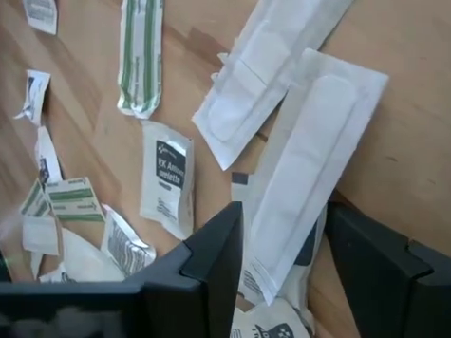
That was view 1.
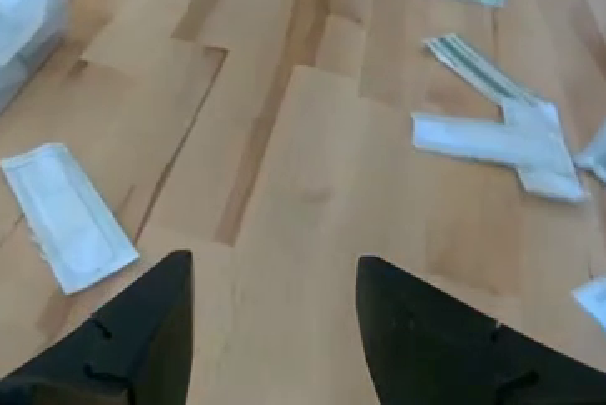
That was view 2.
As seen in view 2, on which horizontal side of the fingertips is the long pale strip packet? Left.
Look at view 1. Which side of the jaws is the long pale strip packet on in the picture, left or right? Right.
